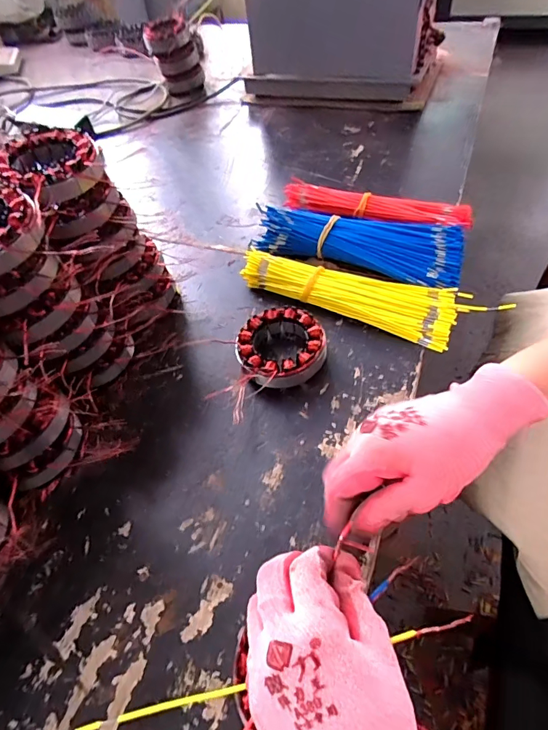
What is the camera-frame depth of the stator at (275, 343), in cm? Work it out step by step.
Edges: (235, 348), (327, 348)
Physical span parallel to the image plane: about 9.4 cm
Span in the image = 327 - 235 = 92 px
Focal length: about 440 px
Depth = focal length * physical span / span in the image = 440 * 9.4 / 92 = 45.0 cm
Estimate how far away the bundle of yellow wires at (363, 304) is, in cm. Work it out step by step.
Edges: (244, 256), (512, 308)
Physical span parallel to the image plane: about 30.1 cm
Span in the image = sqrt((512 - 244)^2 + (308 - 256)^2) = 273 px
Depth = focal length * physical span / span in the image = 440 * 30.1 / 273 = 48.5 cm
